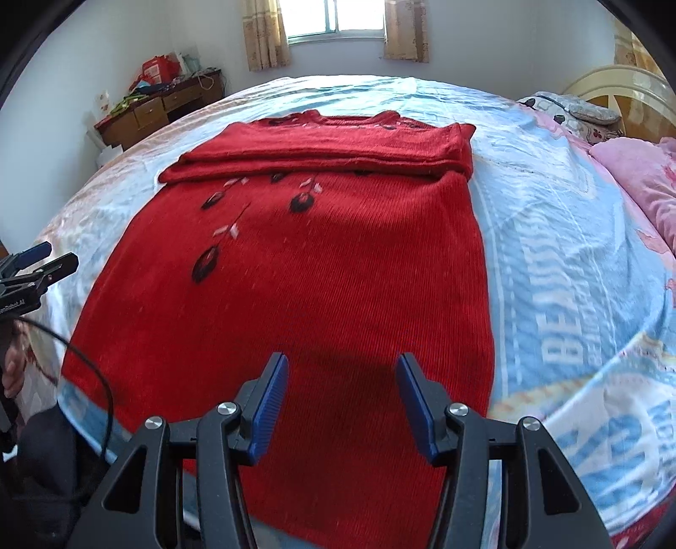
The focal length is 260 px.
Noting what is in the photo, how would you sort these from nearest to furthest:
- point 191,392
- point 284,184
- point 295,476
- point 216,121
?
1. point 295,476
2. point 191,392
3. point 284,184
4. point 216,121

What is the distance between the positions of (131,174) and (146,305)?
1.327ft

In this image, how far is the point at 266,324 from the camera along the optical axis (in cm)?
14.2

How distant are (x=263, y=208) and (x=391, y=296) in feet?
0.407

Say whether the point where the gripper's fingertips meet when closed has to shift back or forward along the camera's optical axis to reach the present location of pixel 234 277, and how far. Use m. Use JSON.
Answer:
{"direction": "forward", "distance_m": 0.031}

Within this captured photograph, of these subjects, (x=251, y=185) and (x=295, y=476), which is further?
(x=251, y=185)

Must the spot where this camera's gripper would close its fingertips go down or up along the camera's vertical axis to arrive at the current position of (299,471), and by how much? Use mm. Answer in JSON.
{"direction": "down", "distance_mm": 50}

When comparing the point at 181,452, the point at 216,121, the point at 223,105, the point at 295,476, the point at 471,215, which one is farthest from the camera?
the point at 223,105

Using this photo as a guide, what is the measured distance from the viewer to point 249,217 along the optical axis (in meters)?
0.191

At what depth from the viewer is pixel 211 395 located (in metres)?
0.123

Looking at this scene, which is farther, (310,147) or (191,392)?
(310,147)

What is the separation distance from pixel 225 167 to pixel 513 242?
30.0cm

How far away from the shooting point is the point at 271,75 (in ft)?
5.279

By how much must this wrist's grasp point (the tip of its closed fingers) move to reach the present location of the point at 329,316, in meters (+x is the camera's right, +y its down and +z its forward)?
(-0.007, -0.023, 0.012)

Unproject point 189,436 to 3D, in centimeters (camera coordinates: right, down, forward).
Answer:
(-4.8, 4.7, 6.4)

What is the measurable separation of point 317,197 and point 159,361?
0.167m

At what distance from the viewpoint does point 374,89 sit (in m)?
0.615

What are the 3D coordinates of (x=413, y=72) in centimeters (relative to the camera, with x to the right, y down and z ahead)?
(55.8, -165.0, 138.5)

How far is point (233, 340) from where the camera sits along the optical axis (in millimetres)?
139

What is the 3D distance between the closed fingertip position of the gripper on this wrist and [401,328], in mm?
36

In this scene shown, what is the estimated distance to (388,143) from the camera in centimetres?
24.7

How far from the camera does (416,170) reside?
20.8 centimetres

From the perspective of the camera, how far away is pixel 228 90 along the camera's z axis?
68.37 inches

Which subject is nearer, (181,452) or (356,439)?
(181,452)

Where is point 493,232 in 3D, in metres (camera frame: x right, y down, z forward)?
(0.120, -0.046, 0.173)

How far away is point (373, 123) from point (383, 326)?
13.57 inches

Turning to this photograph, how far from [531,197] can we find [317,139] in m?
0.250
